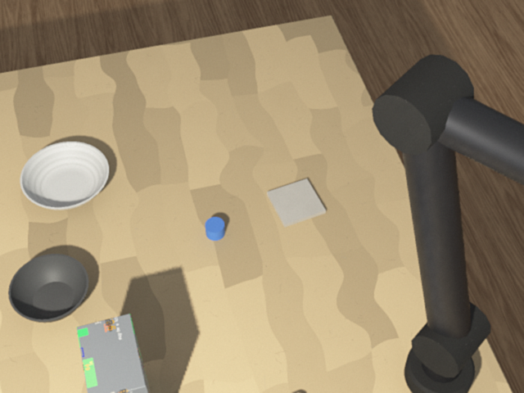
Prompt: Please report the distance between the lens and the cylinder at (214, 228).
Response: 1.24 metres.

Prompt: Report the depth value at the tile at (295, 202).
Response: 1.29 metres.

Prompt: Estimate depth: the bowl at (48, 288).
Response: 1.20 metres.

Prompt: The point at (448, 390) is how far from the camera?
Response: 1.06 metres.

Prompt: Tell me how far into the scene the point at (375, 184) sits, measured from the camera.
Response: 1.32 metres.

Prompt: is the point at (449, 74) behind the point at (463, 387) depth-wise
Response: No.

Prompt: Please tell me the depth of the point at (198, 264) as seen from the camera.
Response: 1.23 metres.

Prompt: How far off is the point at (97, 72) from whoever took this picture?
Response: 1.49 metres.

